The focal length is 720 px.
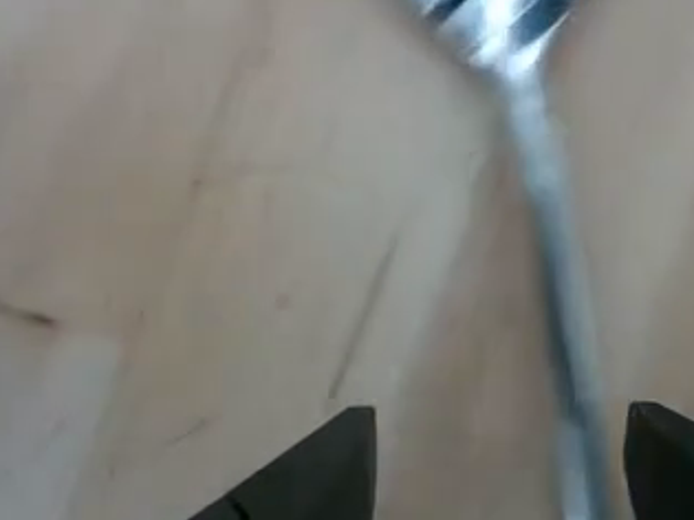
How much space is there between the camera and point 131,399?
11.6 cm

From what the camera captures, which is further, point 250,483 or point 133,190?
point 133,190

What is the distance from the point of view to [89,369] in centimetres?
11.5

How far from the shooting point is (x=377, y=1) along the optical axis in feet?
0.399

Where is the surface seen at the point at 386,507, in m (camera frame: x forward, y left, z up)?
(0.124, -0.007, -0.044)

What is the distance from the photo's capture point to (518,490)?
129mm

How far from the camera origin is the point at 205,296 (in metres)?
0.118

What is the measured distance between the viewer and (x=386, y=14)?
0.122 meters

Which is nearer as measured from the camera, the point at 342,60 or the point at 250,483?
the point at 250,483

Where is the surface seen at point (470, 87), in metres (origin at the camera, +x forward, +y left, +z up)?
(0.125, -0.022, 0.030)

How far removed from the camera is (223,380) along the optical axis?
0.118 m

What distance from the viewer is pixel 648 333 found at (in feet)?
0.436

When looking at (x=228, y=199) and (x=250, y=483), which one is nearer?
(x=250, y=483)

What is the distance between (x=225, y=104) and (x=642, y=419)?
79 millimetres

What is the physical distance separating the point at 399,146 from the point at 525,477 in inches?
2.55

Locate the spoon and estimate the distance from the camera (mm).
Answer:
[551,217], 128 mm

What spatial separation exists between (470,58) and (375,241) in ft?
0.118

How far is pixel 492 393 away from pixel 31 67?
90mm
